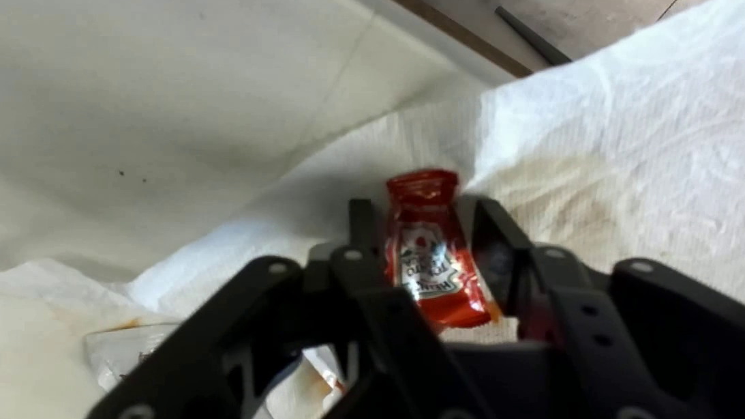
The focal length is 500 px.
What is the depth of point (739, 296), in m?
0.18
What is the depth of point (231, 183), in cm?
17.1
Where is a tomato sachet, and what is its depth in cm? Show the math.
Location: (426, 259)
Edge pixels: (406, 173), (452, 327)
Size in the image = sqrt((452 - 406)^2 + (327 - 173)^2) = 161 px
True size ≈ 5.6 cm
Depth = focal length * true size / size in the image = 500 * 5.6 / 161 = 17.4 cm
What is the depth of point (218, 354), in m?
0.09
